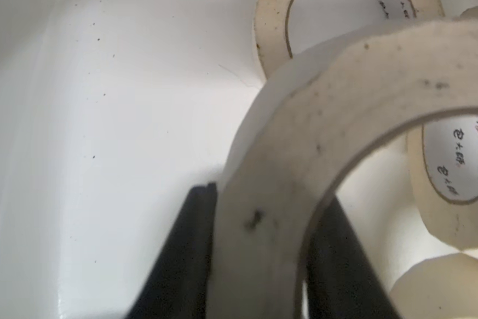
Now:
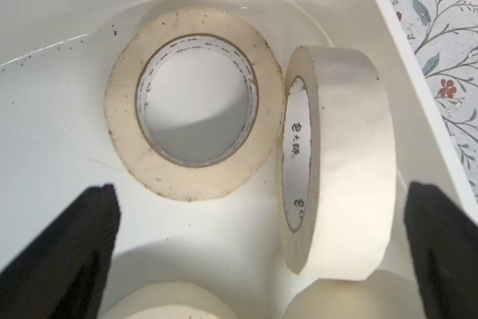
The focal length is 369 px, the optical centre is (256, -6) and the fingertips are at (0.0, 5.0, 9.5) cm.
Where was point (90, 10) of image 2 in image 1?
out of view
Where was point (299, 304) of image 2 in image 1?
[427, 269]
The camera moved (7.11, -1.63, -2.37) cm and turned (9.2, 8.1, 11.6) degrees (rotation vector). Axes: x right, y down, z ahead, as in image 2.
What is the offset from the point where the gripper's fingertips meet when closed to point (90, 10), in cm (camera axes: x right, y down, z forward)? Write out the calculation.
Match in image 1: out of view, so can't triangulate
Depth: about 26.7 cm
Right of the camera = (x - centre x) * depth / focal length = (90 - 256) * 26.7 / 369 = -12.0 cm
Down from the camera = (y - centre y) * depth / focal length = (10 - (-6)) * 26.7 / 369 = 1.2 cm
Offset = (right, down, depth) - fingertips = (-12.0, 1.2, 26.7) - (0.0, 5.0, 9.5) = (-12.0, -3.8, 17.2) cm
Is that point where the fingertips would close? no
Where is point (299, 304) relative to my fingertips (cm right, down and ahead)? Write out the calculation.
Match in image 1: (427, 269)
Lens distortion: small
Corrected for the turn = (427, 269) rotated by (-9.2, -8.1, -11.6) degrees = (445, 310)
Parallax in x = 445 - 299 = 146 px
Pixels from centre = 445 - 256 = 189 px
Depth = (focal length * move right - pixels from centre * move ahead) / parallax = (369 * 7.11 - 189 * (-2.37)) / 146 = (2623.59 - (-447.93)) / 146 = 3071.52 / 146 = 21.0 cm
Right of the camera: about 2.4 cm
Down from the camera: about 16.5 cm
Offset = (right, down, depth) - fingertips = (2.4, 16.5, 21.0) - (0.0, 5.0, 9.5) = (2.4, 11.5, 11.5) cm
Is that point where the fingertips would close? no
